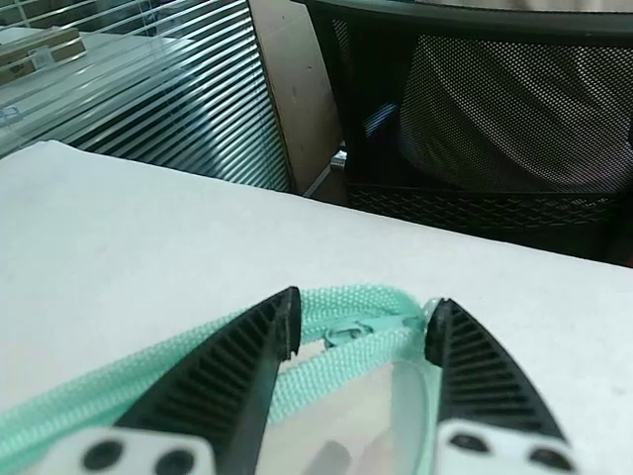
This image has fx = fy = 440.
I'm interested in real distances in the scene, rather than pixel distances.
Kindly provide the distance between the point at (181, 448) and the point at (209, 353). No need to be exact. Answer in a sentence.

The point at (181, 448) and the point at (209, 353) are 3 cm apart.

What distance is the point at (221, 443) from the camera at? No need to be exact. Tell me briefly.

The depth of the point at (221, 443) is 8 cm.

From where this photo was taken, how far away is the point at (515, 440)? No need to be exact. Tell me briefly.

The depth of the point at (515, 440) is 8 cm.

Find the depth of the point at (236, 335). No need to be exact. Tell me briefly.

The depth at the point at (236, 335) is 11 cm.

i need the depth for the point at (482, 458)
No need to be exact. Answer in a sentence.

Seen from the camera, the point at (482, 458) lies at a depth of 7 cm.

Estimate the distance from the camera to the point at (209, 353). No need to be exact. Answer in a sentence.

The estimated depth of the point at (209, 353) from the camera is 10 cm.

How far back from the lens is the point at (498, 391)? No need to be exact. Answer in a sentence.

From where the picture was taken, the point at (498, 391) is about 9 cm away.

